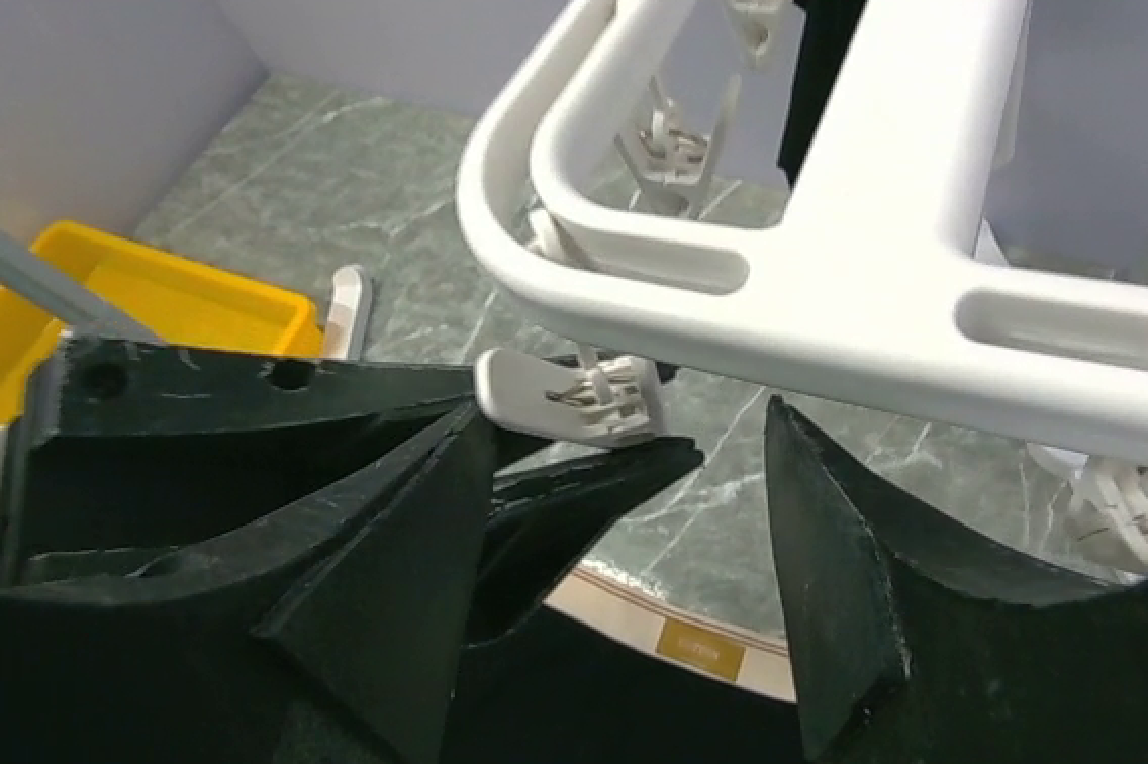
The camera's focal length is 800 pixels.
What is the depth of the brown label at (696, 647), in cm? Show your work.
Actual size ≈ 5.5 cm
Endpoints: (662, 634), (739, 663)
Size in pixels = √((739 - 662)² + (663 - 634)²) = 82 px
Distance from the camera = focal length · actual size / size in pixels = 800 · 5.5 / 82 = 53.7 cm
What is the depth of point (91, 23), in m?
0.807
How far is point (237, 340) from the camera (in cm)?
75.3
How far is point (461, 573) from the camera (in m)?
0.125
